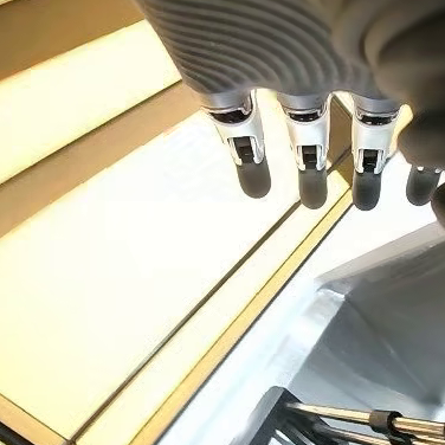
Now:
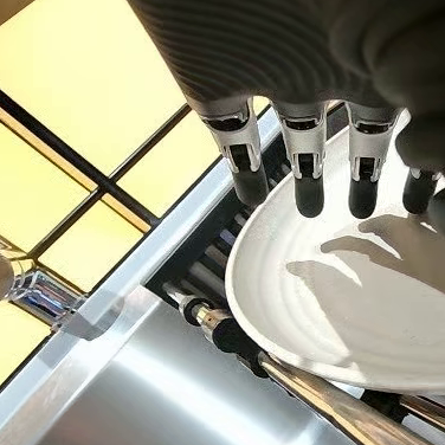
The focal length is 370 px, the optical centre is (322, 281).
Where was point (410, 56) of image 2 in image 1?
on the gripper
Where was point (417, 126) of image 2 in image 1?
on the gripper
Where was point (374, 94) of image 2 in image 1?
on the gripper
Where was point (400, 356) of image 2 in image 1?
out of view
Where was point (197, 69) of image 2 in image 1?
on the gripper
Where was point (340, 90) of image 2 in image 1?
on the gripper
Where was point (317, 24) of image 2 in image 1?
on the gripper
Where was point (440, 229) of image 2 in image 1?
on the gripper
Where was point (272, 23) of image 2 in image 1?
on the gripper
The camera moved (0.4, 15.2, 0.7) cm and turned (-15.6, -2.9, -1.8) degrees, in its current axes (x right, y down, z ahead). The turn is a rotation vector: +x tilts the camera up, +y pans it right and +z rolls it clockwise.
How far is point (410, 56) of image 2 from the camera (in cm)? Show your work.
Match in image 1: it moves with the camera, so can't triangulate
Estimated depth ≈ 5.4 cm
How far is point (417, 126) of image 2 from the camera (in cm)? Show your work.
Match in image 1: it moves with the camera, so can't triangulate
Estimated depth ≈ 6.1 cm
